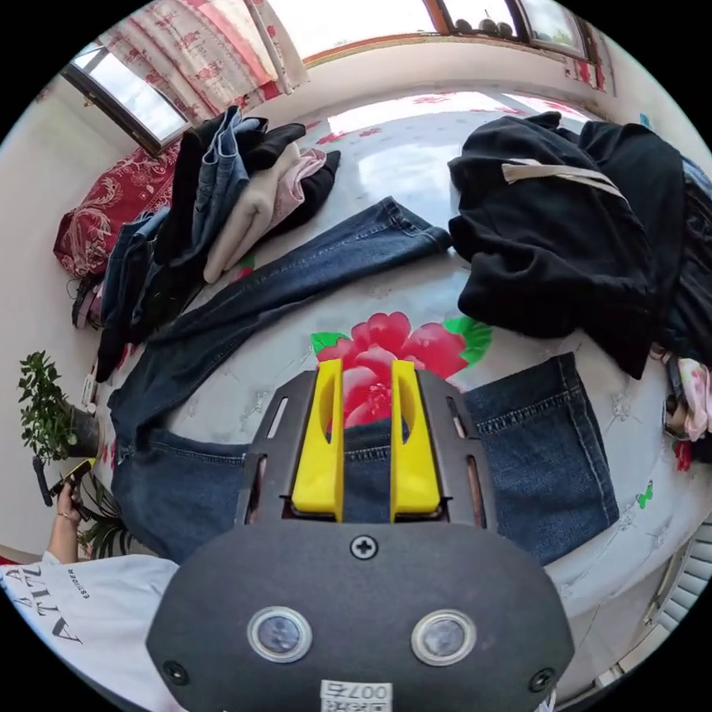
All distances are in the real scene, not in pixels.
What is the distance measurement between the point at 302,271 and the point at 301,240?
12.9cm

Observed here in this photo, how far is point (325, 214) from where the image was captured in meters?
0.492

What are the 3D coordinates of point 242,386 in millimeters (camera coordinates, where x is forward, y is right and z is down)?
(384, -204, 52)

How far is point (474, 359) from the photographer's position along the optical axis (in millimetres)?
267

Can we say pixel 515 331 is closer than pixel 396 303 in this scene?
Yes

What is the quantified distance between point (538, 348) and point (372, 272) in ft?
0.890

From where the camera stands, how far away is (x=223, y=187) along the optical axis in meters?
0.334

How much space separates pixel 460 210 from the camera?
29.5 cm

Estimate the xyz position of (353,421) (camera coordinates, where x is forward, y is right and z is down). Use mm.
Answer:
(291, -4, 84)

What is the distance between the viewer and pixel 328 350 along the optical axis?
34.5cm

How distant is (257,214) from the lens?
39.2 centimetres

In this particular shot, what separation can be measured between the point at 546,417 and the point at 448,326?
0.167 meters

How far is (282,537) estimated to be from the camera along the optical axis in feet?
0.144

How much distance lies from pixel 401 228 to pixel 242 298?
338 millimetres

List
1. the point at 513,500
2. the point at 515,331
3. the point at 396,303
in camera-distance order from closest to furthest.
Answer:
the point at 513,500
the point at 515,331
the point at 396,303

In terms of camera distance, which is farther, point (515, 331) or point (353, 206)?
point (353, 206)

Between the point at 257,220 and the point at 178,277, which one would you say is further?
the point at 178,277

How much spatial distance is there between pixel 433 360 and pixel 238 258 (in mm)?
518

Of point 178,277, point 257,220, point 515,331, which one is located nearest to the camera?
point 515,331

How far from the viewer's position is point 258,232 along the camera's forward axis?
44.3cm

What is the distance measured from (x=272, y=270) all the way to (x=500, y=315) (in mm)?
413

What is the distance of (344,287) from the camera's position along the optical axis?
382 millimetres

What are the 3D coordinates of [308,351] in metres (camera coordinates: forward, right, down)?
(0.359, -0.075, -0.008)
